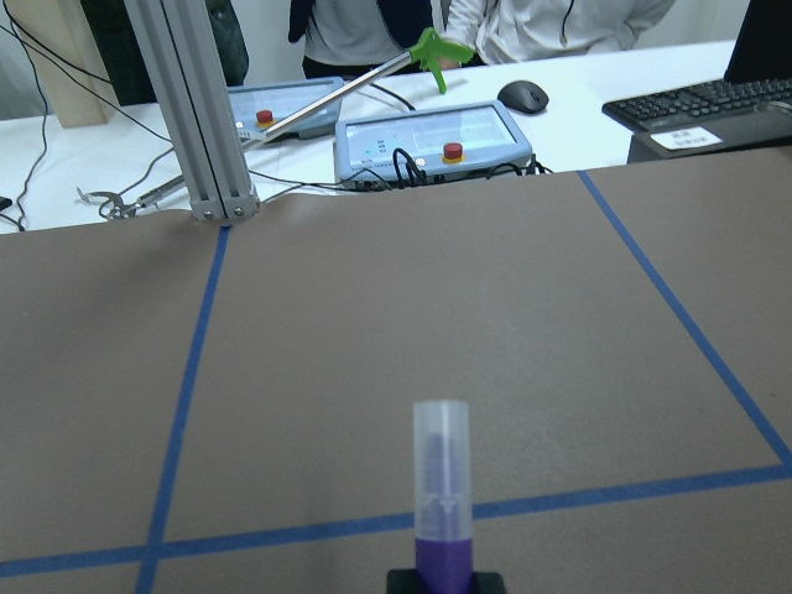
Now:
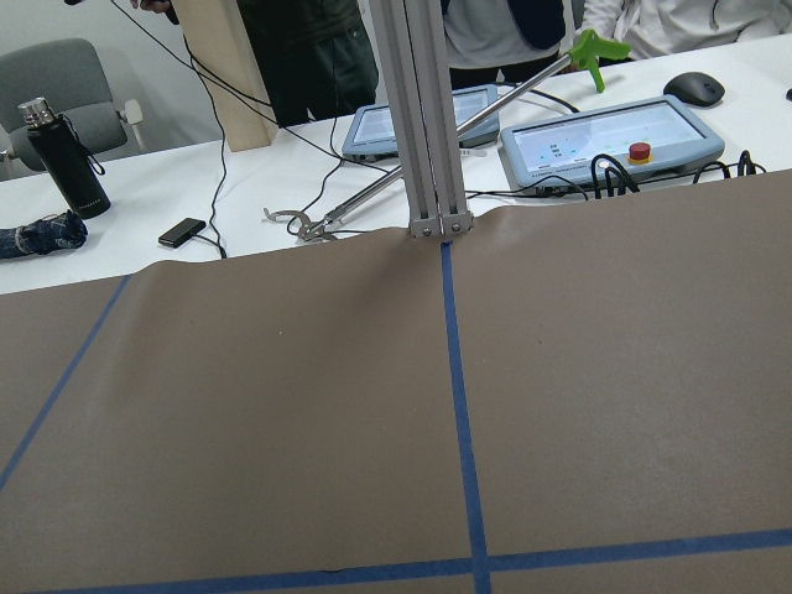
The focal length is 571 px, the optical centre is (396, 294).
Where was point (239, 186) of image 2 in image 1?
[61, 164]
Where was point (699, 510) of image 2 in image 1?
[380, 490]
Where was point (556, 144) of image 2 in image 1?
[383, 140]
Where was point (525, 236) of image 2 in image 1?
[306, 224]
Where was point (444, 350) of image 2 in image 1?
[190, 335]
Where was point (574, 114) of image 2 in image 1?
[409, 112]
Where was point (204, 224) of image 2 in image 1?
[10, 202]
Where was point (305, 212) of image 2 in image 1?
[122, 194]
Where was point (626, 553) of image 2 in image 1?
[298, 534]
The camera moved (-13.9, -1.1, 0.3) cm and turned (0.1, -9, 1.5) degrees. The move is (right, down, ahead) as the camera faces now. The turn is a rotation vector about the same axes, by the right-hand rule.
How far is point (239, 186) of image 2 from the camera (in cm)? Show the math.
Match in image 1: (61, 164)
Lens distortion: small
Without the rotation = (61, 164) rotated by (-0.1, 9, -1.5) degrees = (169, 182)
Parallax in x = 169 - 239 = -70 px
Pixels from centre = 169 - 396 = -227 px
Depth = (focal length × move right - pixels from centre × move ahead) / parallax = (571 × (-13.9) - (-227) × 0.3) / (-70) = (-7936.9 - (-68.1)) / (-70) = -7868.8 / (-70) = 112.4 cm
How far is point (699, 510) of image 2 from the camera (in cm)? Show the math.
Match in image 1: (380, 490)
Lens distortion: small
Without the rotation = (380, 490) rotated by (-0.1, 9, -1.5) degrees = (475, 492)
Parallax in x = 475 - 699 = -224 px
Pixels from centre = 475 - 396 = 79 px
Depth = (focal length × move right - pixels from centre × move ahead) / parallax = (571 × (-13.9) - 79 × 0.3) / (-224) = (-7936.9 - 23.7) / (-224) = -7960.6 / (-224) = 35.5 cm
